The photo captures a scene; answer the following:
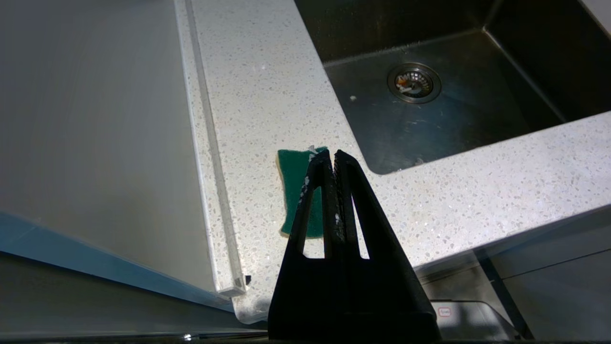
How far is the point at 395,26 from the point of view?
67.1 cm

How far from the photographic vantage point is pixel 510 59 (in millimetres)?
694

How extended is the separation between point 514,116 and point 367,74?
0.32m

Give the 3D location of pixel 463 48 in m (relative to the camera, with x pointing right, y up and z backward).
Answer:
(0.369, 0.299, -0.716)

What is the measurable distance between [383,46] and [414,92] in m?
0.13

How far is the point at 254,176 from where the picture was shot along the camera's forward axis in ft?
1.10

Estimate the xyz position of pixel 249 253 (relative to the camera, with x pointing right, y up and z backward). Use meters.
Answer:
(-0.054, -0.074, -0.303)

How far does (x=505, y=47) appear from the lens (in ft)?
2.31

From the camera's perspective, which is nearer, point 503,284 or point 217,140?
point 217,140

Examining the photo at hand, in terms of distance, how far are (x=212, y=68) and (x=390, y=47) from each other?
0.47 m

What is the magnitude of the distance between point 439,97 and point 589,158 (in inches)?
14.16

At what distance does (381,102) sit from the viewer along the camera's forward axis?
2.176 ft

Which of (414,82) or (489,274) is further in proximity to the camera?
(489,274)

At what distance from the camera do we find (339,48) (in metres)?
0.68

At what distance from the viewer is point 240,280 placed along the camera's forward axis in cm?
28.6

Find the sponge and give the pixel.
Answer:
[294, 186]

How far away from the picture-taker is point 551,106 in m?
0.63
